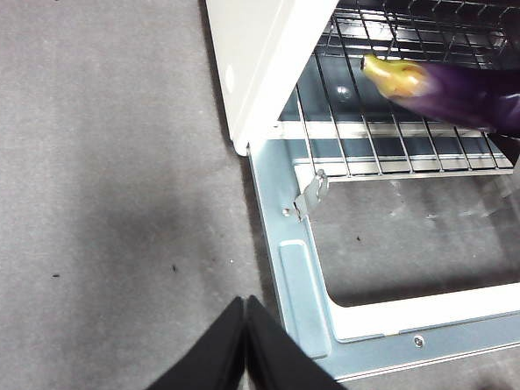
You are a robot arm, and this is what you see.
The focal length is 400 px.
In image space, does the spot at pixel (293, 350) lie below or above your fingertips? below
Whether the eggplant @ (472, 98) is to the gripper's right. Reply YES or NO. YES
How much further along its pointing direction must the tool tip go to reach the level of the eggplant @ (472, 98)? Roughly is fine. 17 centimeters
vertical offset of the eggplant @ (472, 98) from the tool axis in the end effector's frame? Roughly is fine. up by 5 centimeters
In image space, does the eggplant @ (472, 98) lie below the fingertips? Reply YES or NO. NO
